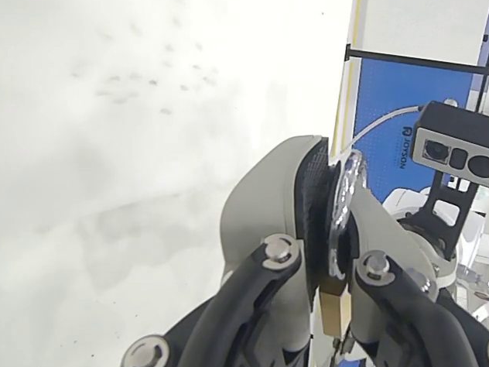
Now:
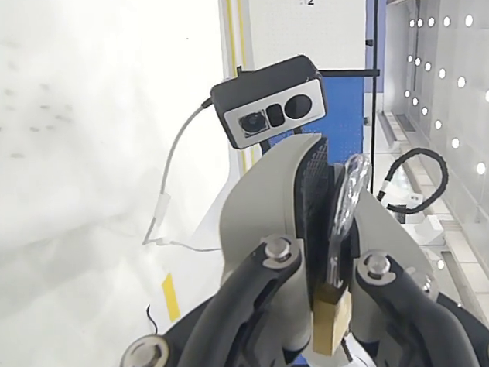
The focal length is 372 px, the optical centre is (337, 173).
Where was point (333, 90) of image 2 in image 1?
[437, 82]
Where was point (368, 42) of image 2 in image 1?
[485, 38]
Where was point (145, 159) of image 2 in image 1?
[265, 129]
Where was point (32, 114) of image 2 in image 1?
[184, 72]
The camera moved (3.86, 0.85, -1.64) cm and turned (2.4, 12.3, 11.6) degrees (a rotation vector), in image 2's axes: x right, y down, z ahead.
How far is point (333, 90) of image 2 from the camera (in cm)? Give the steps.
In image 1: (437, 82)
Lens distortion: small
With the camera's turn undone = (437, 82) rotated by (-2.4, -12.3, -11.6) degrees = (337, 91)
Disparity in x = 337 − 333 = 4 px, too small to triangulate
Depth ≈ 288.7 cm
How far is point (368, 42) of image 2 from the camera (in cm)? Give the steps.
In image 1: (485, 38)
Lens distortion: small
With the camera's turn undone = (485, 38) rotated by (-2.4, -12.3, -11.6) degrees = (372, 44)
Disparity in x = 372 − 368 = 4 px, too small to triangulate
Depth ≈ 276.1 cm
